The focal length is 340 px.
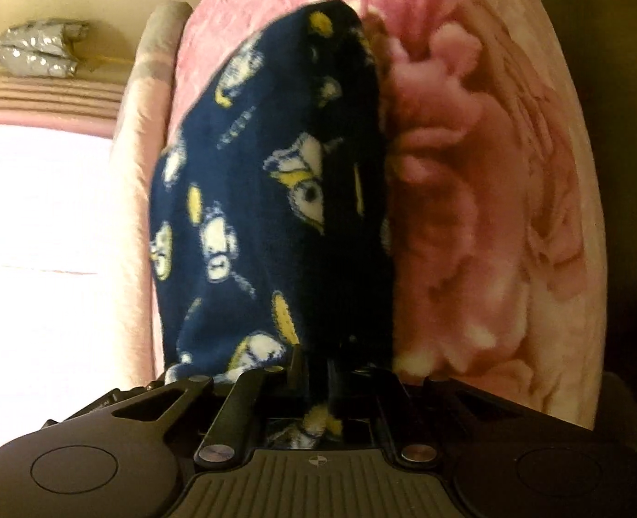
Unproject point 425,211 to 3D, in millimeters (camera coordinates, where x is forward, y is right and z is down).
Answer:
(157, 51, -23)

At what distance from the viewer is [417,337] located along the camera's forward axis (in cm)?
15.6

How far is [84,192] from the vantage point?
1707 mm

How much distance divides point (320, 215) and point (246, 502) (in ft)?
0.378

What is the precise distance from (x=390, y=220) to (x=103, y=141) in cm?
227.0

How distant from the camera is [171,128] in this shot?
0.736 m

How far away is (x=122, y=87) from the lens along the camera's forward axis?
1.530 metres

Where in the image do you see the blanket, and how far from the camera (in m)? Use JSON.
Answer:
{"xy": [480, 206], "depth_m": 0.144}

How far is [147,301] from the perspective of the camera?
0.713 metres

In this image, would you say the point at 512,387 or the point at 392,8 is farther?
the point at 392,8

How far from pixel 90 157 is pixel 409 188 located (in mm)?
2248

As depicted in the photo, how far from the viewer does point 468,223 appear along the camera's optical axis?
14.5 cm

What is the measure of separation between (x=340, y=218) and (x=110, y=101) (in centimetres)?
202.3

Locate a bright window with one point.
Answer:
(29, 248)

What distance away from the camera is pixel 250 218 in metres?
0.171

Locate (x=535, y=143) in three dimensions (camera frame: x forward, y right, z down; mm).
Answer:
(142, 111, -59)

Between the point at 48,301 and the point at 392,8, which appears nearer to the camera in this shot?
the point at 392,8

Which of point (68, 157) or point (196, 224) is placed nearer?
point (196, 224)

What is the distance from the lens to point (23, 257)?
4.656 ft
